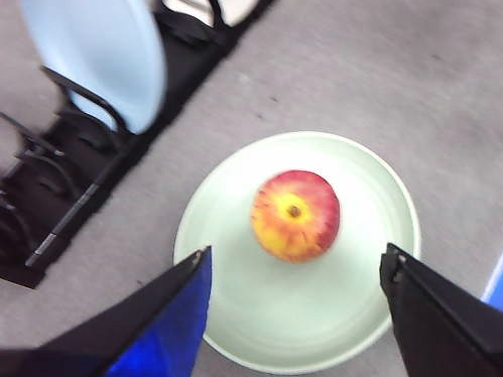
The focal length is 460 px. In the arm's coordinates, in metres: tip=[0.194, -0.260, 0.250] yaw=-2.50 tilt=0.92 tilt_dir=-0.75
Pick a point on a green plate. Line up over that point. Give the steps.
Green plate: at (282, 318)
Where the gripper would land: (377, 372)
Error right in the image ≈ -0.070 m
Error up in the image ≈ 0.041 m
Image right, in the arm's axes = (cos(yaw), sin(yaw)) = (cos(-2.50), sin(-2.50)) = (-0.801, -0.598)
Image up, in the arm's axes = (-sin(yaw), cos(yaw)) = (0.598, -0.801)
Move = error right × image right + error up × image up = -0.070 × (-0.801, -0.598) + 0.041 × (0.598, -0.801) = (0.081, 0.009) m
New position = tip + move = (0.194, -0.260) + (0.081, 0.009) = (0.275, -0.251) m
Distance to move = √(0.081² + 0.009²) = 0.081 m
Lined up to begin with (within 0.02 m)? 0.081 ≥ 0.02, so no
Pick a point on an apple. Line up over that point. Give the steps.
Apple: at (295, 207)
Where the gripper would land: (377, 372)
Error right in the image ≈ -0.041 m
Error up in the image ≈ 0.101 m
Image right, in the arm's axes = (cos(yaw), sin(yaw)) = (cos(-2.50), sin(-2.50)) = (-0.801, -0.598)
Image up, in the arm's axes = (-sin(yaw), cos(yaw)) = (0.598, -0.801)
Move = error right × image right + error up × image up = -0.041 × (-0.801, -0.598) + 0.101 × (0.598, -0.801) = (0.093, -0.056) m
New position = tip + move = (0.194, -0.260) + (0.093, -0.056) = (0.287, -0.316) m
Distance to move = √(0.093² + (-0.056)²) = 0.109 m
Lined up to begin with (within 0.02 m)? 0.109 ≥ 0.02, so no
